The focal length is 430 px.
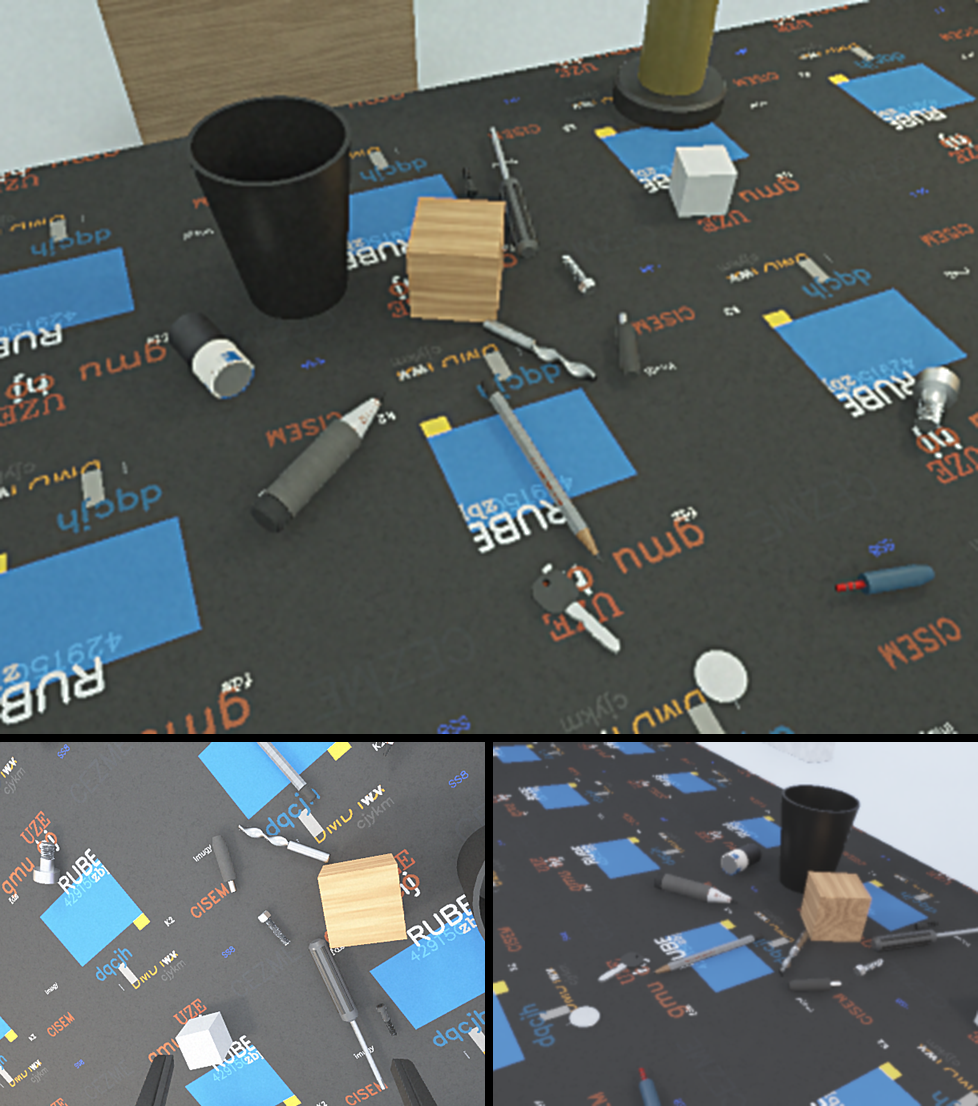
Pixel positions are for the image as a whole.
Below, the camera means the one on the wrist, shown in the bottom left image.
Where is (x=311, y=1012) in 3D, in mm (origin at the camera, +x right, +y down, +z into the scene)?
(62, 79, 385)

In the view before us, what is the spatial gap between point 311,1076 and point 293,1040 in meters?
0.04

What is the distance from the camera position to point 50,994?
1.491 feet

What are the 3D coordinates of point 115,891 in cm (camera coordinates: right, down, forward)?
(-11.8, -3.0, 40.0)

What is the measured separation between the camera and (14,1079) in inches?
19.88

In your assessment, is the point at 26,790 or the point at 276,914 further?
the point at 26,790

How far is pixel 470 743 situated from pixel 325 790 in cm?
10.2

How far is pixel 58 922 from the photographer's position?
0.43m

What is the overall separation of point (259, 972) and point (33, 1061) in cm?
29.4

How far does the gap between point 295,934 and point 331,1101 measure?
16.7 cm

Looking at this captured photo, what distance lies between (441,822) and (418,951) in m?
0.10

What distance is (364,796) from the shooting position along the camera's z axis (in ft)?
1.06

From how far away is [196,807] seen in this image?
0.36 meters

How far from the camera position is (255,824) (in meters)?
0.35

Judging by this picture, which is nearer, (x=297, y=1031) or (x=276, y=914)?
(x=276, y=914)

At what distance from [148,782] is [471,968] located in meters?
0.30

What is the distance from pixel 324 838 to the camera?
1.112 ft

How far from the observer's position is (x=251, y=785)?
1.120 ft

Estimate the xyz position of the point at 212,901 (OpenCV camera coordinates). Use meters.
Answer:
(-0.027, -0.020, 0.378)

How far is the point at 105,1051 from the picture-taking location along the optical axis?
458 mm
